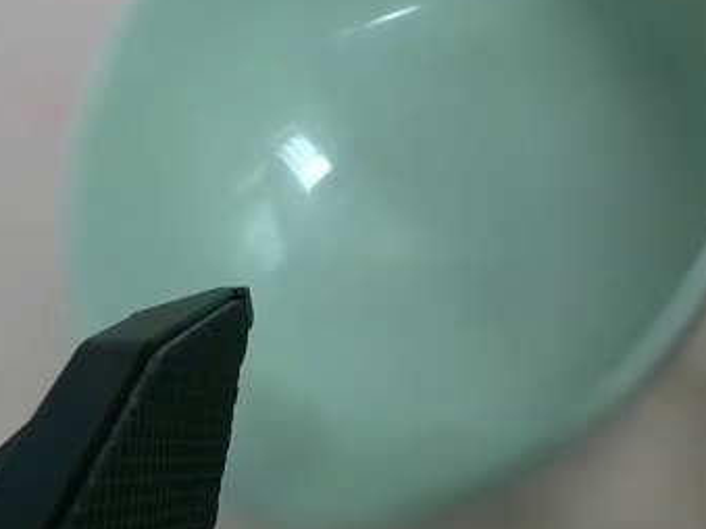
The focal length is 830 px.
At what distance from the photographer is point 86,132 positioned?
173 millimetres

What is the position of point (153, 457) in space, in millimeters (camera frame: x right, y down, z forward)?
(-17, 17, 75)

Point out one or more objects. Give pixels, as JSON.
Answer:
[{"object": "green bowl", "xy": [436, 136]}]

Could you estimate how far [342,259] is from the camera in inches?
6.72

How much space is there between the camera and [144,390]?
73 millimetres

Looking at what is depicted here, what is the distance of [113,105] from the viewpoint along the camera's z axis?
175 mm

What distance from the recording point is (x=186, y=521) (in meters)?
0.082

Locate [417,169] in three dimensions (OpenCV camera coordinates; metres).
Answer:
(0.013, -0.019, 0.167)

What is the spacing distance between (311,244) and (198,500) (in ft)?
0.306

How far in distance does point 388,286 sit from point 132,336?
8.6 centimetres

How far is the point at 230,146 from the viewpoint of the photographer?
0.180 metres

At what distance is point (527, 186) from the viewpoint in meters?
0.154

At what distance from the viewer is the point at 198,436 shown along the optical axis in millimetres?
86

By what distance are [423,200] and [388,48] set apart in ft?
0.114
